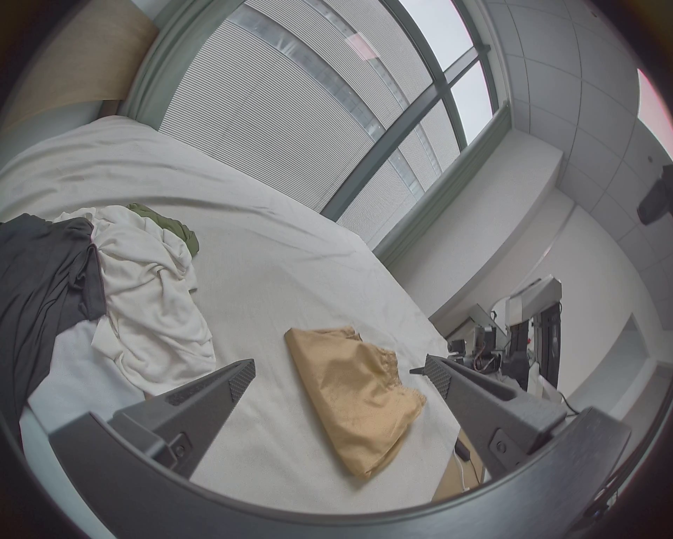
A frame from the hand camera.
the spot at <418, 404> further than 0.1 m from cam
yes
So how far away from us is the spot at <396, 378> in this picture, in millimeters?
359 mm
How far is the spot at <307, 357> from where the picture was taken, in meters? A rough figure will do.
0.27 m
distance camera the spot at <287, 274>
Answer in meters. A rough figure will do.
0.46 m
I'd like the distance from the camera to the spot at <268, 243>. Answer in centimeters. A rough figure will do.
50 cm
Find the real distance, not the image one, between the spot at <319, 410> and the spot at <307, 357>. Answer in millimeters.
82 mm
